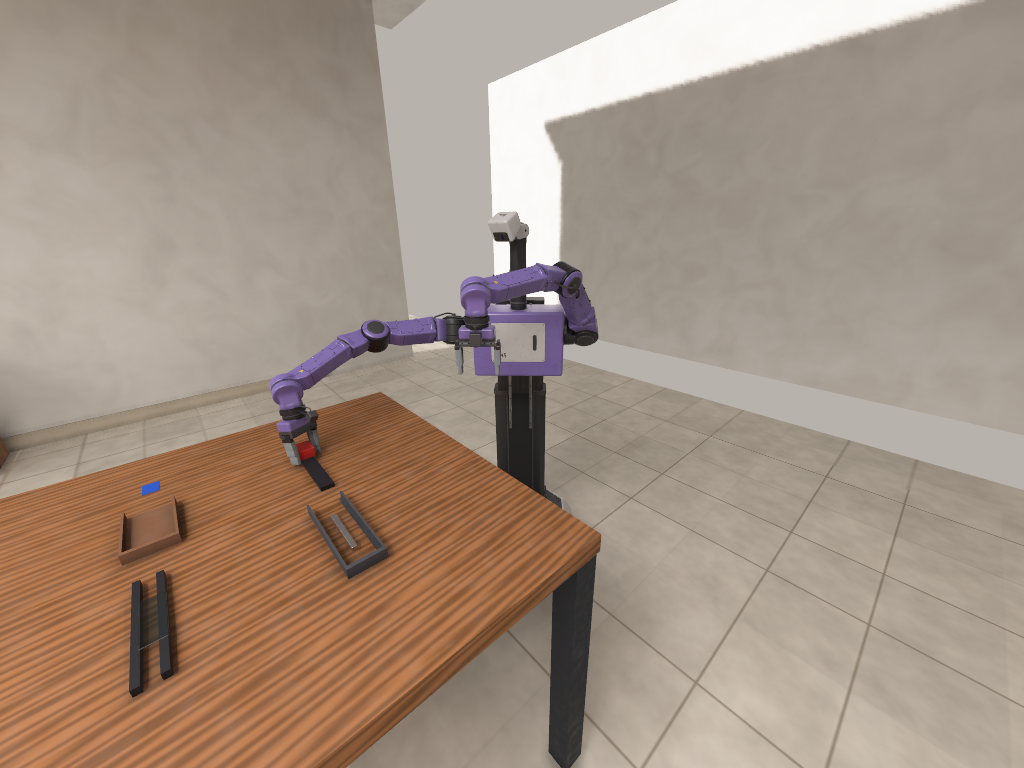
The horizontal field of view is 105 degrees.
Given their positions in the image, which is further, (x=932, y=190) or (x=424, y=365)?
(x=424, y=365)

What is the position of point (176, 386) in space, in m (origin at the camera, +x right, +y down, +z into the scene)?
(-3.014, 0.022, 3.511)

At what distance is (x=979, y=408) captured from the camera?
3034mm

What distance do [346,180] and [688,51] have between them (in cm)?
364.6

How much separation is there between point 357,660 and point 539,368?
40.84 inches

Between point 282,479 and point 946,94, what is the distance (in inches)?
184.81

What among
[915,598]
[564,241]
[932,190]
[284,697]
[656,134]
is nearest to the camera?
[284,697]

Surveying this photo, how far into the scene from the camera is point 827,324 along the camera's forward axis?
3603mm

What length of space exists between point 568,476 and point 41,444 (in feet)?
13.344

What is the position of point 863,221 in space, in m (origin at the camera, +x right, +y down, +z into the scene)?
(2.923, -1.351, 3.250)

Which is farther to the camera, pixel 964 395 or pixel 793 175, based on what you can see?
pixel 793 175

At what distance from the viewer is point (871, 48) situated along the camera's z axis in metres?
2.974

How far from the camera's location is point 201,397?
11.963 feet

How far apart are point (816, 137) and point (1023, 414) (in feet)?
8.677

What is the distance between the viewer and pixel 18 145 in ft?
8.600

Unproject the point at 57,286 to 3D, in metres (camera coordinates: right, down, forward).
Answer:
(-3.368, -0.722, 2.896)

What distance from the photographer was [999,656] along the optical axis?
1436 mm

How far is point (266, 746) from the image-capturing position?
0.527 m

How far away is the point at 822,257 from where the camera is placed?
11.506ft

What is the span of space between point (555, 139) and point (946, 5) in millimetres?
3604

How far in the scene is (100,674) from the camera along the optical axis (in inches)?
24.31

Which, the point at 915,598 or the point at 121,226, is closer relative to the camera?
the point at 915,598

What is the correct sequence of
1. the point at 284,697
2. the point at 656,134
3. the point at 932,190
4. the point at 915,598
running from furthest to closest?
the point at 656,134 → the point at 932,190 → the point at 915,598 → the point at 284,697
